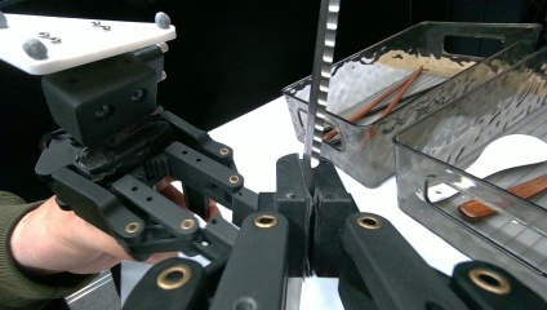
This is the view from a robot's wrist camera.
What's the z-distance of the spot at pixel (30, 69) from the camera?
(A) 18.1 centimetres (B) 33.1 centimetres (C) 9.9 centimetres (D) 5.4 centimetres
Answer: (C)
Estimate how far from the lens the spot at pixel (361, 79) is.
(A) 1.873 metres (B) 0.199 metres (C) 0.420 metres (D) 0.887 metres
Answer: (C)
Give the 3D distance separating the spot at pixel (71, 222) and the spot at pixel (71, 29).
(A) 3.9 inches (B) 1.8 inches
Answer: (A)
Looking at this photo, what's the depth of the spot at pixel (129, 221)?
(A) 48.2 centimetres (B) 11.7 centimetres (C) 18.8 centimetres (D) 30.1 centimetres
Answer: (B)
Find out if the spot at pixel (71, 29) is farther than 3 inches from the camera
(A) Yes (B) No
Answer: (A)
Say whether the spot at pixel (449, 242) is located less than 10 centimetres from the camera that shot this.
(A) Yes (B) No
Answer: (B)
